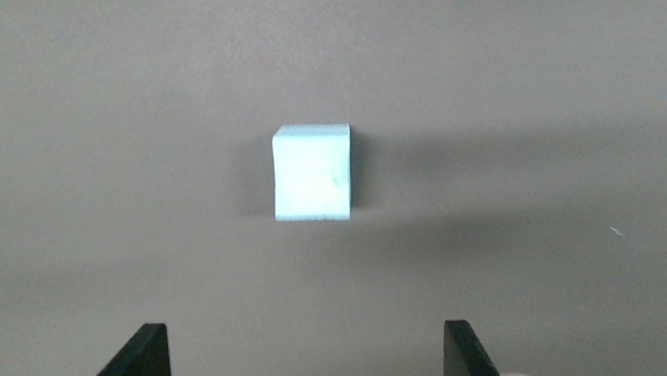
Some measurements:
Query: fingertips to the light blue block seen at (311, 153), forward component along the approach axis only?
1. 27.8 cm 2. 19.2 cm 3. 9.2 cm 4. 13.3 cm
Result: 2.
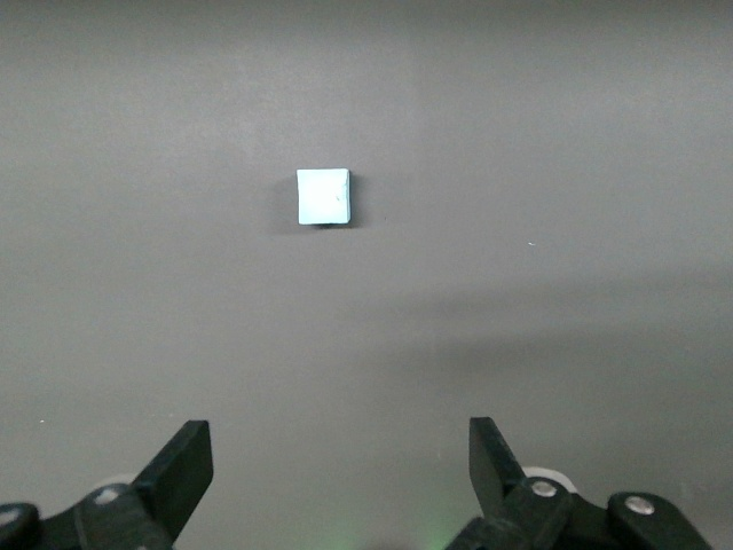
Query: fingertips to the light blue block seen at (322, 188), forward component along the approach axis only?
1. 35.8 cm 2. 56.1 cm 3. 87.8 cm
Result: 1.
